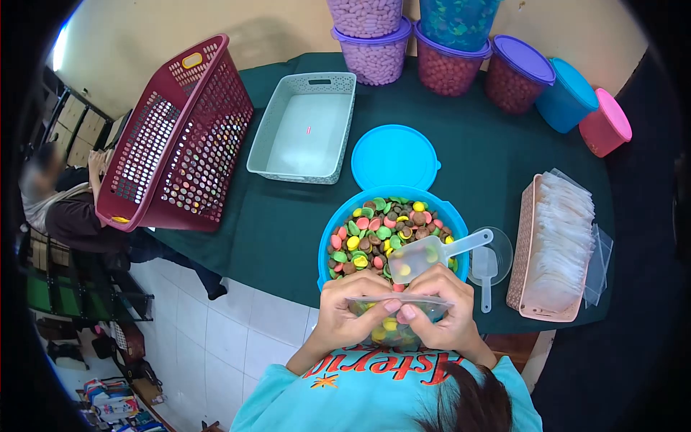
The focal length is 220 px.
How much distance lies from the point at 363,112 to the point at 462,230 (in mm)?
429

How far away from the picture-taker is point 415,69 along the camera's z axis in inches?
22.09

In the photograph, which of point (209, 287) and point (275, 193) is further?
point (209, 287)

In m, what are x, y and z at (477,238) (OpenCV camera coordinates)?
(0.167, 0.039, 0.257)

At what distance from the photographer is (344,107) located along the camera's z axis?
0.572m

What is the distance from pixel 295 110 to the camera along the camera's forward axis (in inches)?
23.49

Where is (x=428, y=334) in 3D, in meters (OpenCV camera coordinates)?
(0.069, 0.113, 0.167)

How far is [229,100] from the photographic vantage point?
486 mm

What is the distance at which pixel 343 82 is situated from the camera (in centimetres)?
54.4

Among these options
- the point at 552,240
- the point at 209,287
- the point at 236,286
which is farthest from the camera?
the point at 236,286

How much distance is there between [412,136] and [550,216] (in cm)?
38.2

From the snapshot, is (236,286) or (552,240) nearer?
(552,240)

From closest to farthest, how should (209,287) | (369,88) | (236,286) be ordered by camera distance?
(369,88) → (209,287) → (236,286)

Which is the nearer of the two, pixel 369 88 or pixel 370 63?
pixel 370 63

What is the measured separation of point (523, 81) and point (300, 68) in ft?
2.373

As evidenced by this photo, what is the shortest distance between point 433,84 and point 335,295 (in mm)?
589

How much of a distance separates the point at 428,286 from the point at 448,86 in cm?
55.3

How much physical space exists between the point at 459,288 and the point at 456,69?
518 millimetres

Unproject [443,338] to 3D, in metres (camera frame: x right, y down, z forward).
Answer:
(0.085, 0.119, 0.165)

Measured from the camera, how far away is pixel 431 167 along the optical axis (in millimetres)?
482

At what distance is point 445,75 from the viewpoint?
1.510 ft

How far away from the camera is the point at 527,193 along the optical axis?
401 mm

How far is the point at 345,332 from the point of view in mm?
185
